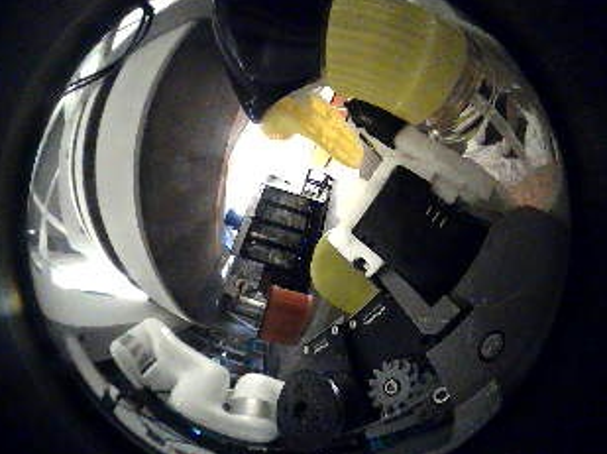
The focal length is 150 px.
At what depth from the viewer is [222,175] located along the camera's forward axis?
7.978 ft

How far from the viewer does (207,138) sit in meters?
1.602

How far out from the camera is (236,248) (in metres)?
3.176

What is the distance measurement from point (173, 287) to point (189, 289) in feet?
1.764

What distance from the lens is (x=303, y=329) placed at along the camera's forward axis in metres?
2.604

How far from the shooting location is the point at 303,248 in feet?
12.374

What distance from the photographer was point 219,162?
2.131 metres

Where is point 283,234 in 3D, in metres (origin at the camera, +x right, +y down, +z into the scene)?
(-0.498, 0.201, 3.760)

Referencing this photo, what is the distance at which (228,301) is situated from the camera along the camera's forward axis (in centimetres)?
438.2

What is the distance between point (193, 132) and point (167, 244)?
61.59 inches

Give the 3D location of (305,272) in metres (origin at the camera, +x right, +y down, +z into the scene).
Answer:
(0.053, 1.141, 3.670)

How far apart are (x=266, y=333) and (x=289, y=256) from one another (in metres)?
1.871

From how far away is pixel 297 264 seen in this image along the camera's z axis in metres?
3.712

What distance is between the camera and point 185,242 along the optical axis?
6.714 ft

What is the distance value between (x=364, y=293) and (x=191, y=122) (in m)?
2.297

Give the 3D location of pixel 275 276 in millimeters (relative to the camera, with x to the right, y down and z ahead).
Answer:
(-685, 1236, 3600)

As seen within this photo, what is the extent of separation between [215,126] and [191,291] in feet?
10.180

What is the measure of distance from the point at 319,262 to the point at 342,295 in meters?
0.223
